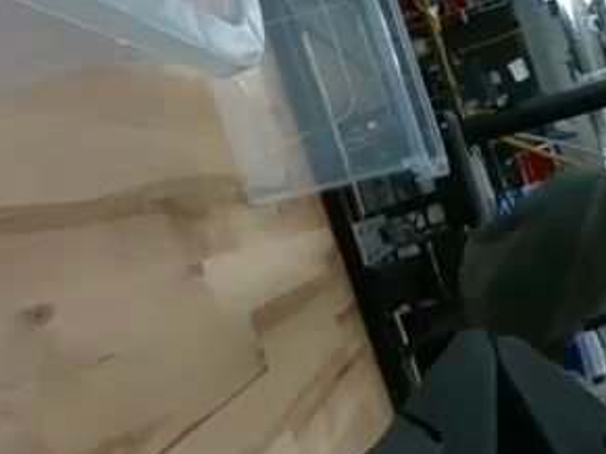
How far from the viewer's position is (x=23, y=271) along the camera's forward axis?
0.294m

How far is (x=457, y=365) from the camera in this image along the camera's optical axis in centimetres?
8.8

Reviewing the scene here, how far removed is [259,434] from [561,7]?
4.905 metres

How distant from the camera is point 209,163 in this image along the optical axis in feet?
1.621

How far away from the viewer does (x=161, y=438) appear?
337mm

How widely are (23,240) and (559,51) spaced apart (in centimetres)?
492.6

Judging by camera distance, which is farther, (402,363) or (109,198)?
(402,363)

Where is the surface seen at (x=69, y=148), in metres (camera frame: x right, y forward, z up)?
(-0.107, 0.346, 0.037)

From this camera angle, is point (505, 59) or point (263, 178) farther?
point (505, 59)

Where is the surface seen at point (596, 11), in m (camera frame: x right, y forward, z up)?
(2.079, 4.531, 1.544)

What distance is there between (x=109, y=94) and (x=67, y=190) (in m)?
0.080

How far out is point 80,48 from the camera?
16.9cm

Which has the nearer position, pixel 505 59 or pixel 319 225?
pixel 319 225

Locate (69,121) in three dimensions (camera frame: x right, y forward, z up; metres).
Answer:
(-0.109, 0.353, 0.050)

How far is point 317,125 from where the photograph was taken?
19.53 inches

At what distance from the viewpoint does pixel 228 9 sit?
0.184m

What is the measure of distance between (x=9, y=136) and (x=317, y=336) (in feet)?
1.101

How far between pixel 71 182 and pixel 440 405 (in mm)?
293

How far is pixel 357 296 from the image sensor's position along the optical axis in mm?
745

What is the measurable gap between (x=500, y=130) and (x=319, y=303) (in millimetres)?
646

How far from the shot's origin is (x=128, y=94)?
1.357ft

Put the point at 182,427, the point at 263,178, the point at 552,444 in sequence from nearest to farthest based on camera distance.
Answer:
the point at 552,444, the point at 182,427, the point at 263,178

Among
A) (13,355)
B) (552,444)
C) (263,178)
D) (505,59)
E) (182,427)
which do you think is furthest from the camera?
(505,59)
